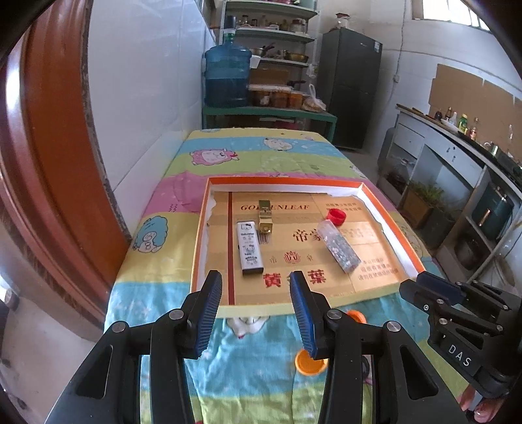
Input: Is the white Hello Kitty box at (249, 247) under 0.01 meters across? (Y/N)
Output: N.
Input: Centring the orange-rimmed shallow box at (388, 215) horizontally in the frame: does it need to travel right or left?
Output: Left.
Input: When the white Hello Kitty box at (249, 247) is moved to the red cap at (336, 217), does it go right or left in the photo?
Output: Right.
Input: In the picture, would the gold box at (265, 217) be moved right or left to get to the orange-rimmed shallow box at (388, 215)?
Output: Right.
